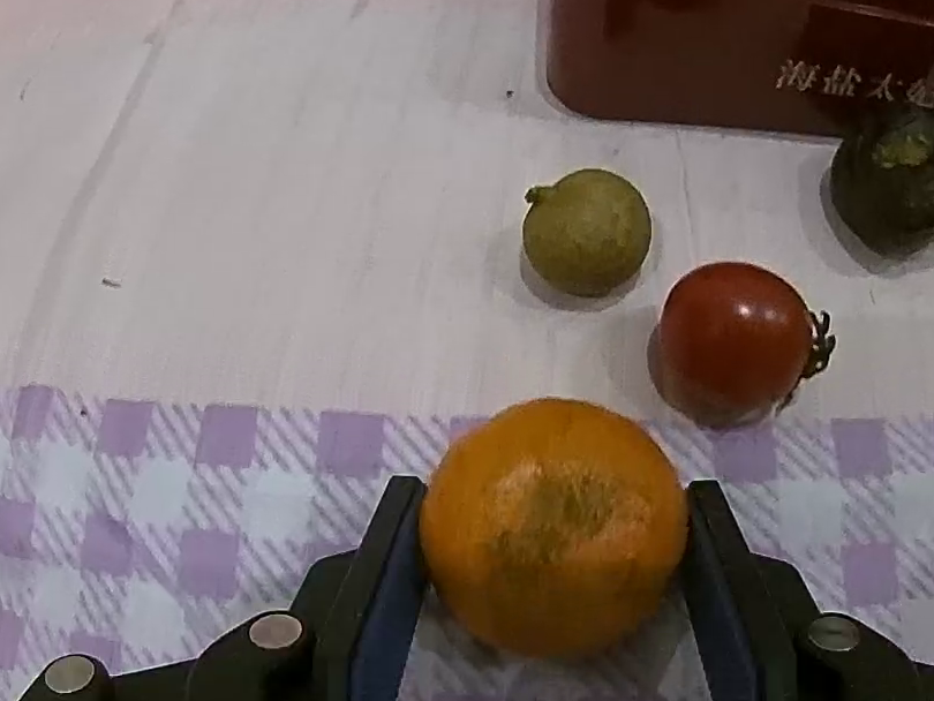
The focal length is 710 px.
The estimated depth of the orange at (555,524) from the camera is 96 millimeters.
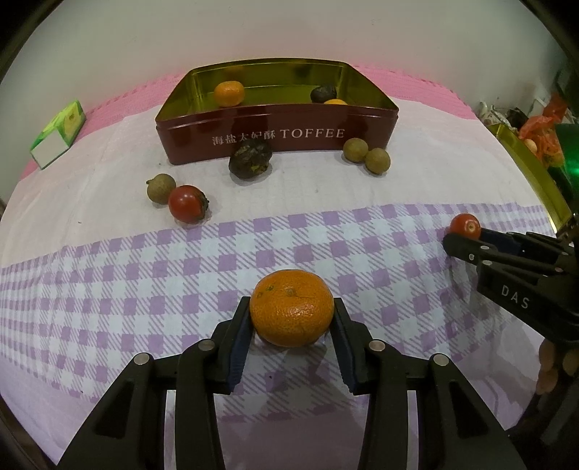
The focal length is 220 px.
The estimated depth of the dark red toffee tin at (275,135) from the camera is 183 millimeters.
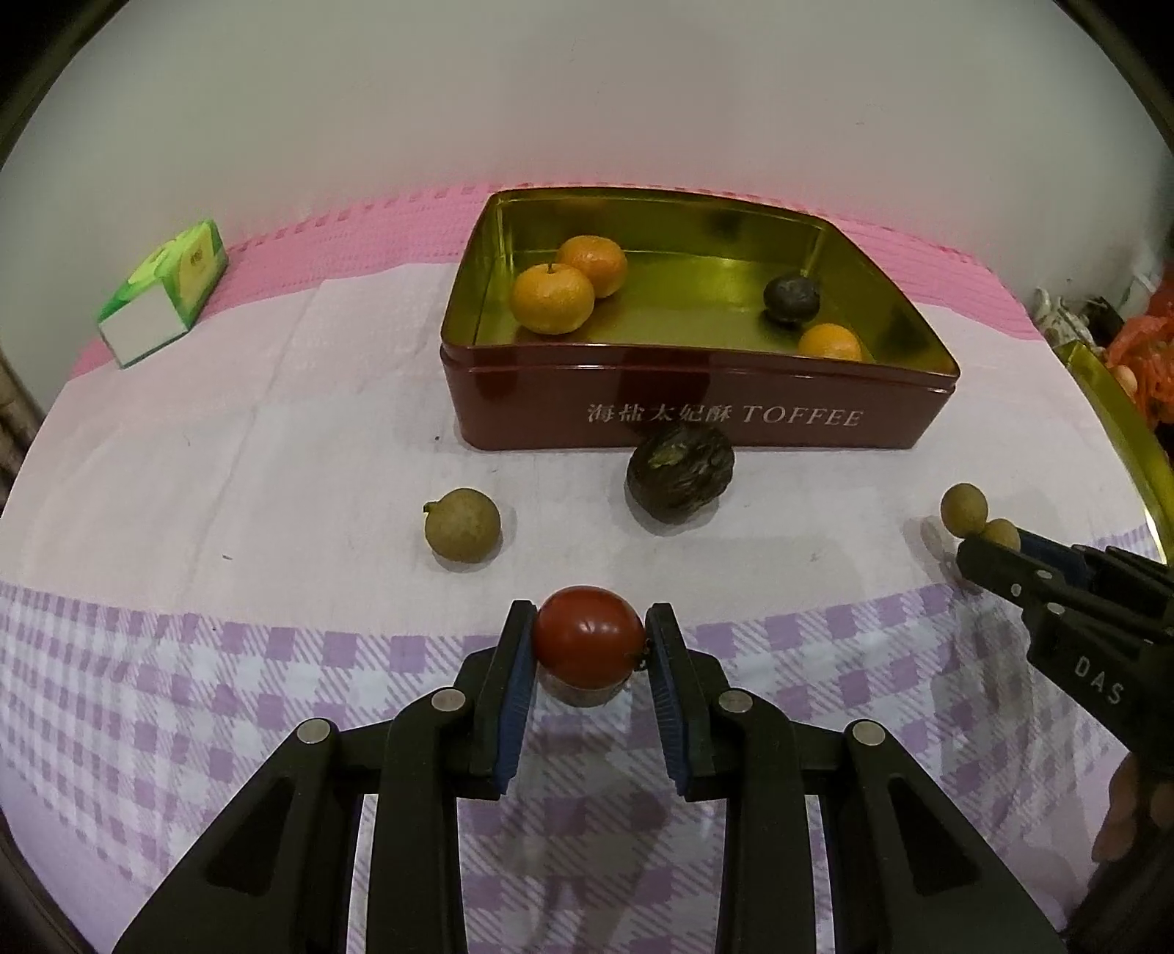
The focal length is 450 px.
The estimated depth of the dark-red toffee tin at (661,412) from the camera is 168 millimeters.
